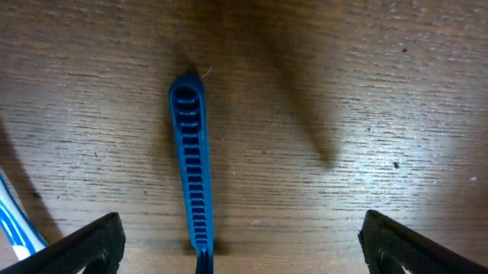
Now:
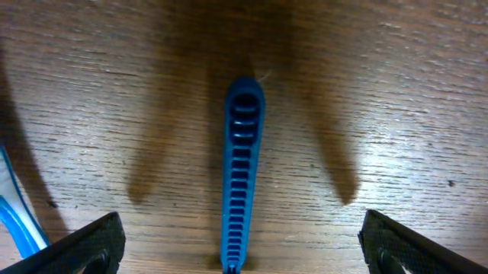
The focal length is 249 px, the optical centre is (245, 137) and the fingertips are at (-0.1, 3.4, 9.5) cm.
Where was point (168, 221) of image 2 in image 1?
[142, 209]
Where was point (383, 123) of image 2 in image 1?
[322, 111]
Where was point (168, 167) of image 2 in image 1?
[135, 157]
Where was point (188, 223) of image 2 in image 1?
[160, 210]
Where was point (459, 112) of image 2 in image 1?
[388, 98]
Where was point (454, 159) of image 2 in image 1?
[394, 142]
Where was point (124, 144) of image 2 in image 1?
[94, 137]
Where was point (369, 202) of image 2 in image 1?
[324, 186]
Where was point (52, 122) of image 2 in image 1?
[28, 120]
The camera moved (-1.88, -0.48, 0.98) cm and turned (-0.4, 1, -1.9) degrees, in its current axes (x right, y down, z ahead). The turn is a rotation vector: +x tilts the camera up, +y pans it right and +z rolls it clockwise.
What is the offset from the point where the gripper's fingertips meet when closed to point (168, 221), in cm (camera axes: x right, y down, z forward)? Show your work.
Same point in image 1: (142, 209)
Lens distortion: small
Corrected for the turn = (142, 209) rotated by (0.4, -1, 1.9) degrees = (135, 204)
Shift in x = 135 - 168 = -33 px
Pixels from centre = 135 - 245 = -110 px
Depth = (focal length × move right - pixels from centre × move ahead) / shift = (249 × (-1.88) - (-110) × 0.98) / (-33) = (-468.12 - (-107.8)) / (-33) = -360.32 / (-33) = 10.9 cm
Right of the camera = (x - centre x) × depth / focal length = (168 - 245) × 10.9 / 249 = -3.4 cm
Down from the camera = (y - centre y) × depth / focal length = (221 - 137) × 10.9 / 249 = 3.7 cm
From the fingertips = (right, down, depth) - fingertips = (-3.4, 3.7, 10.9) - (-0.1, 3.4, 9.5) = (-3.3, 0.3, 1.4) cm
Would the fingertips close on that exact spot? maybe
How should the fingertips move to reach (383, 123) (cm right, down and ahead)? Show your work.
Same point in image 1: (322, 111)
Lens distortion: small
Corrected for the turn = (322, 111) rotated by (0.4, -1, 1.9) degrees = (318, 112)
Shift in x = 318 - 383 = -65 px
Pixels from centre = 318 - 245 = 73 px
Depth = (focal length × move right - pixels from centre × move ahead) / shift = (249 × (-1.88) - 73 × 0.98) / (-65) = (-468.12 - 71.54) / (-65) = -539.66 / (-65) = 8.3 cm
Right of the camera = (x - centre x) × depth / focal length = (383 - 245) × 8.3 / 249 = 4.6 cm
Down from the camera = (y - centre y) × depth / focal length = (123 - 137) × 8.3 / 249 = -0.5 cm
From the fingertips = (right, down, depth) - fingertips = (4.6, -0.5, 8.3) - (-0.1, 3.4, 9.5) = (4.7, -3.9, -1.2) cm
Would the fingertips close on that exact spot? no
